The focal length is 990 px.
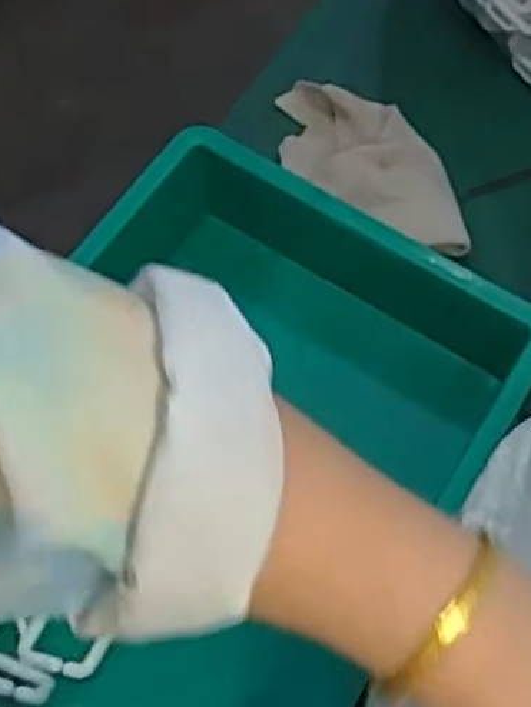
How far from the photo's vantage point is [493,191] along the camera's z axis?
0.707 meters

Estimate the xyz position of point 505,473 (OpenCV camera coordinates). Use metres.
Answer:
(0.095, 0.046, 0.388)

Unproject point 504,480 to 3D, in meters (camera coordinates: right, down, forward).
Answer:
(0.094, 0.049, 0.388)

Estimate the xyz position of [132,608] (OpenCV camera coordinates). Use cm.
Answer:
(-3.9, 7.5, 30.9)

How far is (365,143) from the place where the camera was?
696 millimetres

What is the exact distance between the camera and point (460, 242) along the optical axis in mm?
653

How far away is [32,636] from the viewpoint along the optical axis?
1.877ft

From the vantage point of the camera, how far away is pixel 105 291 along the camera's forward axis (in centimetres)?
32.3

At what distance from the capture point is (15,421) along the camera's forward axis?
11.10 inches

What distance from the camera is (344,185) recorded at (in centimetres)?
68.7

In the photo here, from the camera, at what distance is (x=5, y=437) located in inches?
11.10

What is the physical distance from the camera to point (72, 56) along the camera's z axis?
1.781 m
